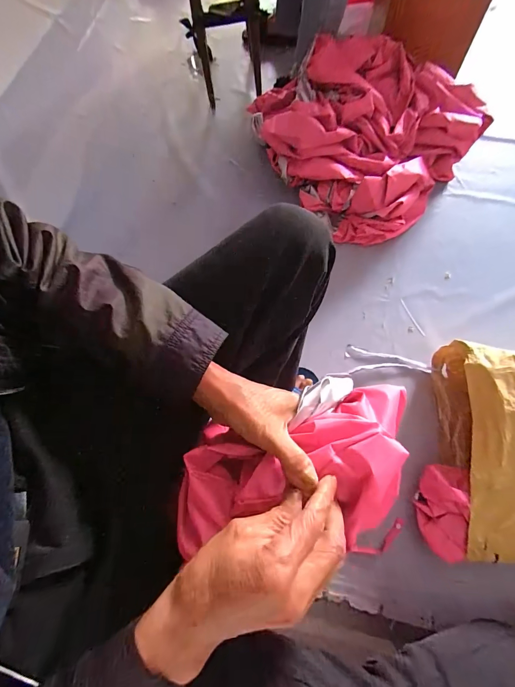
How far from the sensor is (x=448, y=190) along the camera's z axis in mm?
1016

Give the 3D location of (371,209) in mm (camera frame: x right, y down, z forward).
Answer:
(312, -366, 895)

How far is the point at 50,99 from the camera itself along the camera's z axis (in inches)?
51.32

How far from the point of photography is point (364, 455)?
292 mm

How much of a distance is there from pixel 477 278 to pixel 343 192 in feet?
1.441

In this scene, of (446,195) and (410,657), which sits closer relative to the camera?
(410,657)

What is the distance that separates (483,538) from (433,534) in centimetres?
8.8

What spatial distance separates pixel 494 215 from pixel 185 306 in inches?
40.37

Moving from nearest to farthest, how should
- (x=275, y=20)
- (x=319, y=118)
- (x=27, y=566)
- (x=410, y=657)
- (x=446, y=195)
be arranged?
(x=27, y=566)
(x=410, y=657)
(x=319, y=118)
(x=446, y=195)
(x=275, y=20)

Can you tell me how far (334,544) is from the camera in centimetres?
25.3

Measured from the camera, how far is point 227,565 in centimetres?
23.3

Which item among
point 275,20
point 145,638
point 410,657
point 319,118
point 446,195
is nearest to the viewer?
point 145,638

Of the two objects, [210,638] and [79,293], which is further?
[79,293]

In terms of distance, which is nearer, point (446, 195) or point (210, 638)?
point (210, 638)

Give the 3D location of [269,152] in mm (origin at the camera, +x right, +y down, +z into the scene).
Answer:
(37, -580, 999)

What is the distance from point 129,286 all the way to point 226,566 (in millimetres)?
276

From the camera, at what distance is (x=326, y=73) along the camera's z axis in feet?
3.200

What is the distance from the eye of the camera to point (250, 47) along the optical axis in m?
1.262

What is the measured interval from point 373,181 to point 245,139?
49.9 cm

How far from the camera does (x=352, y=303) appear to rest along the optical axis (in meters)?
0.911

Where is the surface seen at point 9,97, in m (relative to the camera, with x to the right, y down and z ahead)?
(-0.972, -0.964, 1.286)

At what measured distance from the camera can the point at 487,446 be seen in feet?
2.042

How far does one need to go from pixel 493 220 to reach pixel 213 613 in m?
1.146
